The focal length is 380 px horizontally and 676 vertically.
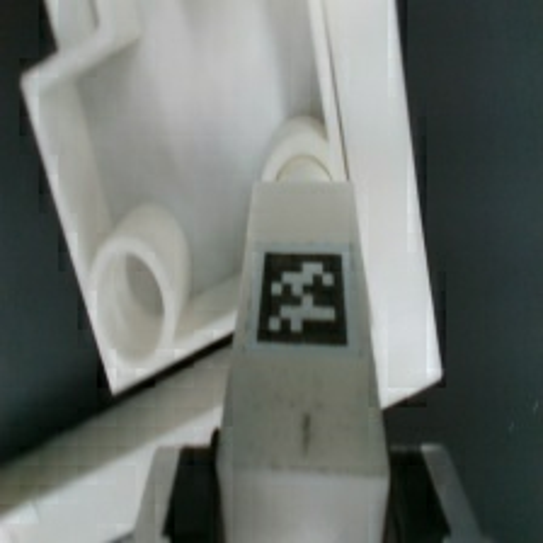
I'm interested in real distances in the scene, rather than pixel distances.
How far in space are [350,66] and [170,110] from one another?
7.5 cm

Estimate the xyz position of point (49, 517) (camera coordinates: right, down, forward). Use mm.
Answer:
(-99, 62, 168)

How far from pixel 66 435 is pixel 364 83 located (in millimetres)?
172

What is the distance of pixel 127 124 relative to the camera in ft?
0.528

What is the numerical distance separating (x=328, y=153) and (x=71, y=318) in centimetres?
12.8

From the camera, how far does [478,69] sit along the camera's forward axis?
5.92 inches

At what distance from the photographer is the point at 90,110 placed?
0.161 meters

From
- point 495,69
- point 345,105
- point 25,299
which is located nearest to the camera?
point 345,105

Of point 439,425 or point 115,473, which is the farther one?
point 439,425

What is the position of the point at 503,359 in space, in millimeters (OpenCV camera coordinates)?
(103, 24, 174)

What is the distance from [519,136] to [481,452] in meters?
0.084

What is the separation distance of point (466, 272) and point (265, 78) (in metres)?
0.098

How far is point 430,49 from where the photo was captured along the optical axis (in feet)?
0.492

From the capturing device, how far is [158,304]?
17.4cm

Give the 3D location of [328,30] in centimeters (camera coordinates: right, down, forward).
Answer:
(1.7, -4.3, 12.5)

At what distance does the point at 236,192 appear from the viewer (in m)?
0.164

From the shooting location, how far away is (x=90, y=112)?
0.161 meters

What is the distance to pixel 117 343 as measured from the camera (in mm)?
152

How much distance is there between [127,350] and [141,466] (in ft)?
0.094

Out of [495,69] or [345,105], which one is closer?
[345,105]

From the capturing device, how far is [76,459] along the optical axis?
17.5 centimetres

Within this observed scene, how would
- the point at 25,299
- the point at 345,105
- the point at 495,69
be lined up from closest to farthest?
the point at 345,105 → the point at 495,69 → the point at 25,299

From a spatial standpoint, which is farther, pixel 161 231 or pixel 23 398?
pixel 23 398
